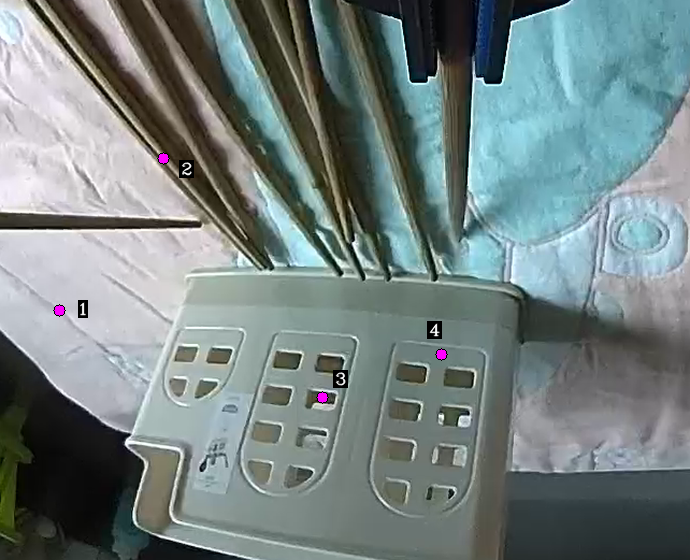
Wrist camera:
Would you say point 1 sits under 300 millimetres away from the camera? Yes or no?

No

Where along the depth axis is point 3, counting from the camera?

Its depth is about 309 millimetres.

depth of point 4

I'd estimate 307 millimetres.

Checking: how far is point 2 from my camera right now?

About 290 millimetres from the camera.

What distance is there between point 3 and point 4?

approx 59 millimetres

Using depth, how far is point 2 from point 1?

Somewhere around 246 millimetres.

